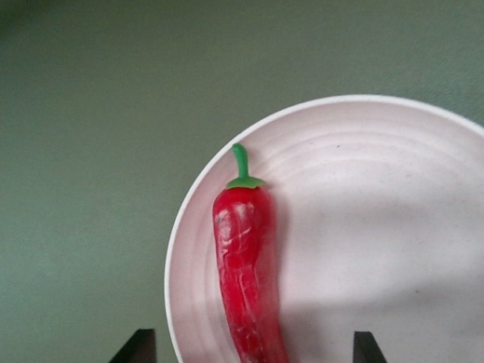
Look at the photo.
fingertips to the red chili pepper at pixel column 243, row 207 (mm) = 62
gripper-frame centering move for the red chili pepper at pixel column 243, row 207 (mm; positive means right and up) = (-7, 60)
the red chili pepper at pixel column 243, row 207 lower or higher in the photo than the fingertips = higher
